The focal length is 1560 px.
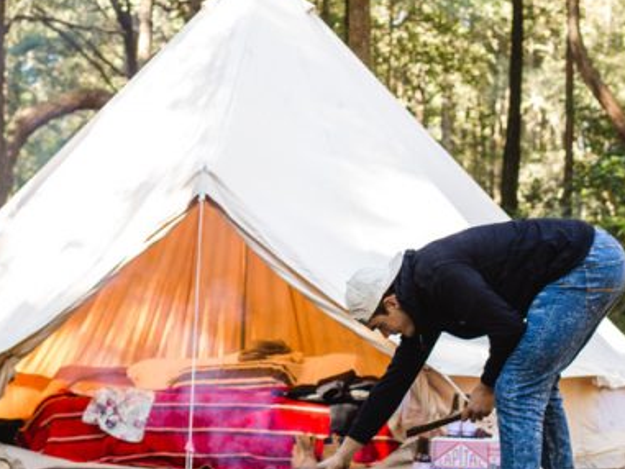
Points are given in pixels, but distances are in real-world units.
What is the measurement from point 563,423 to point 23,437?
391cm

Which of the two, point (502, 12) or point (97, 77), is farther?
point (97, 77)

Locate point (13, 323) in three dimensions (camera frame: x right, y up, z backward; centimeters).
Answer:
(-148, -44, -772)

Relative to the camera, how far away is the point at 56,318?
7538 mm

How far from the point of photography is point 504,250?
4660mm

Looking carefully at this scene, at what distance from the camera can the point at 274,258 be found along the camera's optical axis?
292 inches

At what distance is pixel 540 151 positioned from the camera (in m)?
32.1

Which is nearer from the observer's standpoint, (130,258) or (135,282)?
(130,258)

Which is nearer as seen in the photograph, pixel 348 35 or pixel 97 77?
pixel 348 35

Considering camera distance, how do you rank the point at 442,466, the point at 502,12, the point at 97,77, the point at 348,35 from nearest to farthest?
the point at 442,466 → the point at 348,35 → the point at 502,12 → the point at 97,77

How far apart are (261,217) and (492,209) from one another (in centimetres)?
156

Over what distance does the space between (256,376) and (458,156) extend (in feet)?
72.9

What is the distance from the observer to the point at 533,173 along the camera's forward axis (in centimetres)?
2939

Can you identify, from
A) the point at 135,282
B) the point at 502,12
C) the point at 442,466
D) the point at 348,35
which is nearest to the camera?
the point at 442,466

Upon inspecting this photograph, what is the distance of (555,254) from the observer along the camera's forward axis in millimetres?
4691

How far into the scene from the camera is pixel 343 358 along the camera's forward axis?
9044 mm

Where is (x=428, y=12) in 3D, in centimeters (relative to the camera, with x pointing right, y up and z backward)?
(172, 329, -2308)

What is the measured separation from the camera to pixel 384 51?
2337 cm

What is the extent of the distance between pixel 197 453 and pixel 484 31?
65.3 ft

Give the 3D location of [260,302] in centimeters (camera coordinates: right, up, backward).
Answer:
(-34, -44, -1006)

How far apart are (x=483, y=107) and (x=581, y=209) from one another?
10.4 meters

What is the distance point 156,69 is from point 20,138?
7865mm

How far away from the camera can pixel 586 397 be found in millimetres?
7808
